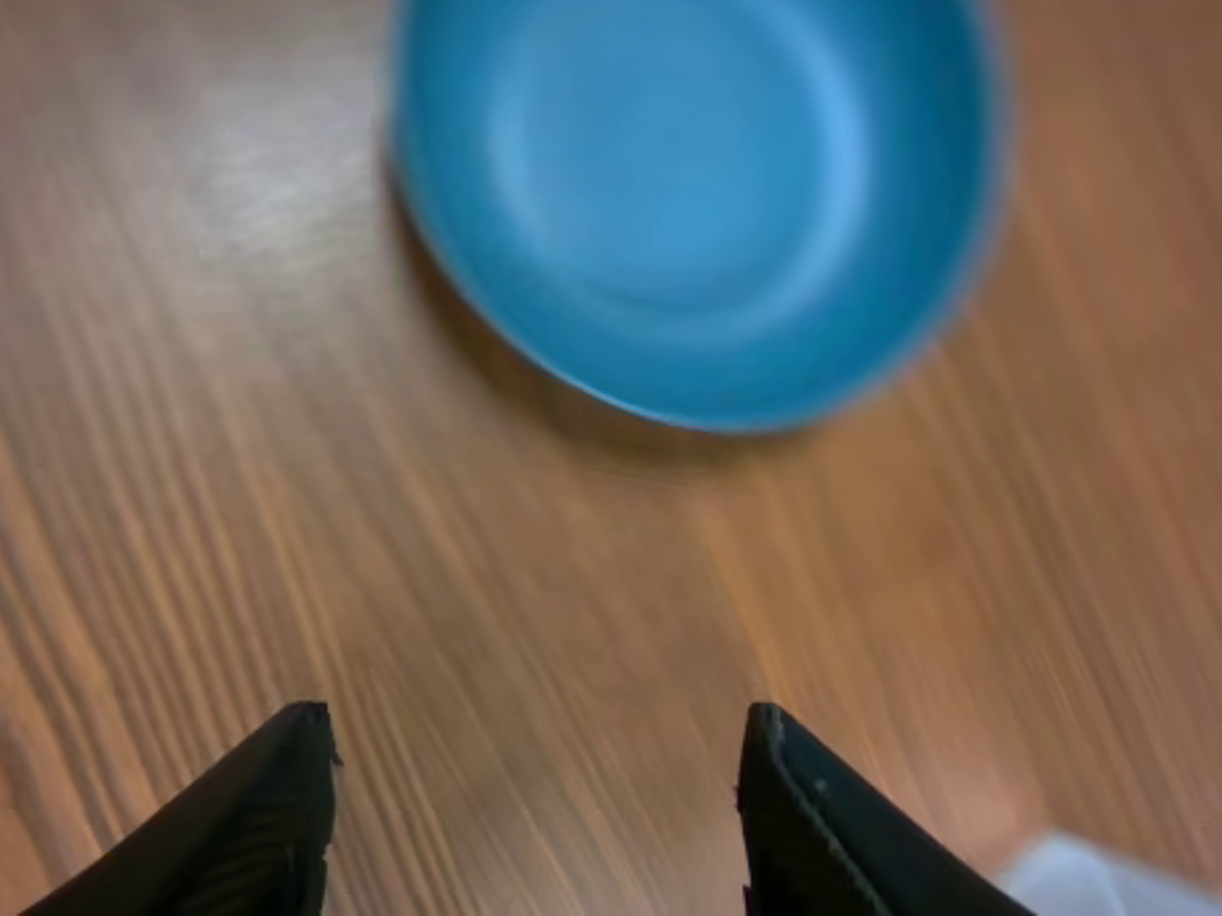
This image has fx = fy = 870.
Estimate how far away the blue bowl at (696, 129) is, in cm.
29.1
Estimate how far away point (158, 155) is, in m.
0.264
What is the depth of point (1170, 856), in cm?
36.5
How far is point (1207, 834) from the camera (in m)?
0.370
